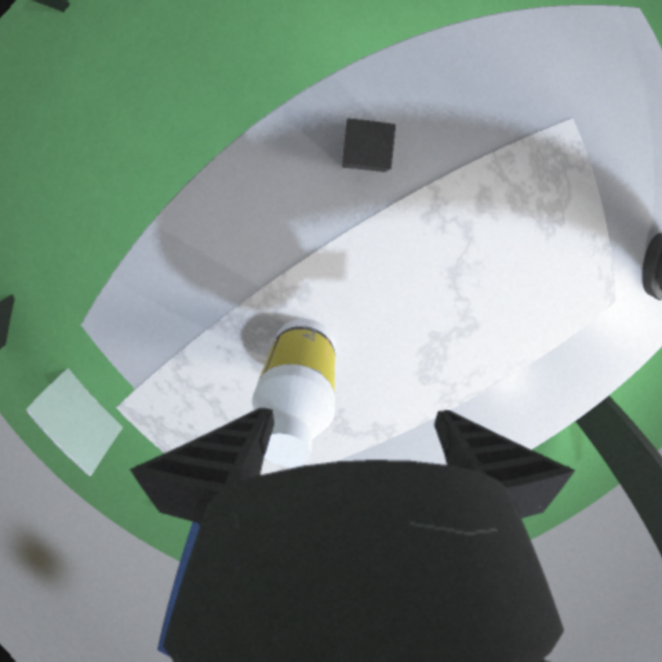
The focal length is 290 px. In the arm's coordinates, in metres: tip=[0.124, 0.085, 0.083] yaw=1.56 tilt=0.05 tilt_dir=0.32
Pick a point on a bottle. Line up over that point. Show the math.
Bottle: pixel (298, 389)
Where the gripper would land: (347, 289)
Error right in the picture ~ -0.031 m
Error up in the picture ~ -0.032 m
Picture right, in the arm's axes = (cos(yaw), sin(yaw)) = (cos(1.56), sin(1.56)) = (0.011, 1.000)
Picture up, in the arm's axes = (-sin(yaw), cos(yaw)) = (-1.000, 0.011)
Move = error right * picture right + error up * picture up = -0.031 * (0.011, 1.000) + (-0.032) * (-1.000, 0.011) = (0.032, -0.031) m
Goal = tip + move = (0.124, 0.085) + (0.032, -0.031) = (0.156, 0.054) m
Length of the move = sqrt(0.032**2 + (-0.031)**2) = 0.045 m
Lined up already (within 0.02 m)? 0.045 >= 0.02, so no
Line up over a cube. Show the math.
Cube: pixel (368, 145)
Where the gripper would land: (347, 289)
Error right in the picture ~ 0.010 m
Error up in the picture ~ 0.111 m
Picture right, in the arm's axes = (cos(yaw), sin(yaw)) = (cos(1.56), sin(1.56)) = (0.011, 1.000)
Picture up, in the arm's axes = (-sin(yaw), cos(yaw)) = (-1.000, 0.011)
Move = error right * picture right + error up * picture up = 0.010 * (0.011, 1.000) + 0.111 * (-1.000, 0.011) = (-0.111, 0.011) m
Goal = tip + move = (0.124, 0.085) + (-0.111, 0.011) = (0.013, 0.096) m
Length of the move = sqrt((-0.111)**2 + 0.011**2) = 0.112 m
Lined up already (within 0.02 m)? 0.112 >= 0.02, so no
